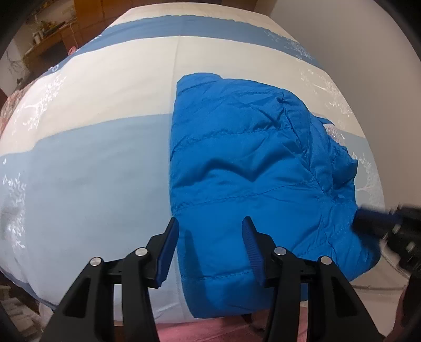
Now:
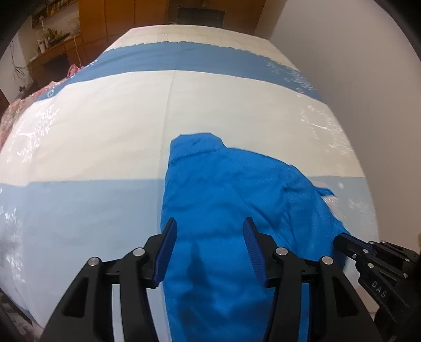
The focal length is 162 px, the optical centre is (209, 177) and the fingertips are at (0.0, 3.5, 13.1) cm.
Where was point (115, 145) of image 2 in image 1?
[126, 91]
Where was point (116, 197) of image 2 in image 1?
[127, 134]
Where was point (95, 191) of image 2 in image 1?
[105, 131]
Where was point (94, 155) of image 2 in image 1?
[105, 103]
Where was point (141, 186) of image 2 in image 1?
[152, 121]
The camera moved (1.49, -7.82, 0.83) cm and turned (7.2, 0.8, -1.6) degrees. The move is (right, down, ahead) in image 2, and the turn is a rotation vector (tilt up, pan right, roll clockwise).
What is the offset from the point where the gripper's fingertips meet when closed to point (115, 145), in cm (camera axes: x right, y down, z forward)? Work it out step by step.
Match in image 1: (126, 91)
Lens distortion: too large to triangulate
Depth ≈ 26.1 cm
Right of the camera ≈ -17.6 cm
Down from the camera ≈ -6.1 cm
From the fingertips = (right, down, depth) - fingertips = (-17.6, -6.1, 26.1) - (0.0, 3.5, 13.1) = (-17.6, -9.6, 13.0) cm
Between the fingers? no
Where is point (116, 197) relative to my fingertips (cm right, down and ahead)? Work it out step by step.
Match in image 1: (127, 134)
Lens distortion: too large to triangulate
Depth ≈ 22.6 cm
Right of the camera ≈ -14.8 cm
Down from the camera ≈ 3.1 cm
From the fingertips = (right, down, depth) - fingertips = (-14.8, 3.1, 22.6) - (0.0, 3.5, 13.1) = (-14.8, -0.4, 9.5) cm
Between the fingers? no
